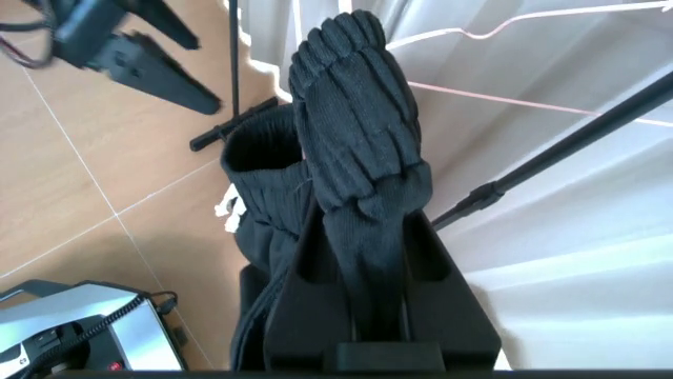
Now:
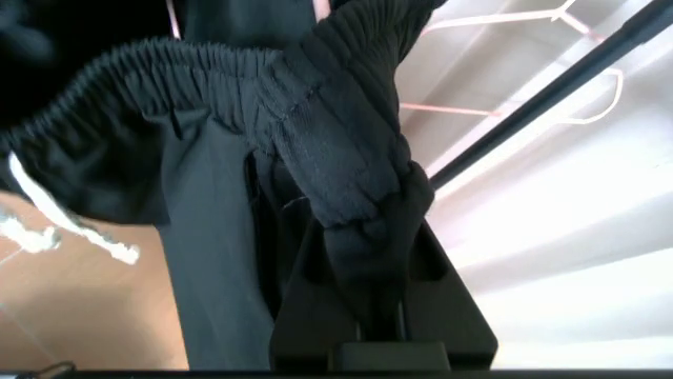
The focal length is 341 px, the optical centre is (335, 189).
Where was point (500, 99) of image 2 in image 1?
[609, 99]
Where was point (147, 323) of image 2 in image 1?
[233, 274]
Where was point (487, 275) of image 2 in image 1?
[571, 291]
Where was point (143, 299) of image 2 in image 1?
[232, 253]
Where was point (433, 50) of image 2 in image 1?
[537, 41]
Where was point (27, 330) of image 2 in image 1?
[147, 260]
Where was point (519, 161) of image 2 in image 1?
[626, 170]
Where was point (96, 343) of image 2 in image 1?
[193, 282]
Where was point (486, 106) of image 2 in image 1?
[591, 106]
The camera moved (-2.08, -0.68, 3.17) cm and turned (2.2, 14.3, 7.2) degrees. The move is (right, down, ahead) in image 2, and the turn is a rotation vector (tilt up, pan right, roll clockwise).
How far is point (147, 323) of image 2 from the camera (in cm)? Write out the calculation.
Same point in image 1: (233, 274)
Lens distortion: small
Corrected for the turn = (233, 274) rotated by (-2.2, -14.3, -7.2) degrees = (143, 318)
Disparity in y = 318 - 323 = -5 px, too small to triangulate
Depth by eye ≈ 101.3 cm
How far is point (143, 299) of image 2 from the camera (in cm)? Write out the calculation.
Same point in image 1: (232, 253)
Lens distortion: small
Corrected for the turn = (232, 253) rotated by (-2.2, -14.3, -7.2) degrees = (139, 295)
Disparity in x = 139 - 143 = -4 px, too small to triangulate
Depth by eye ≈ 103.6 cm
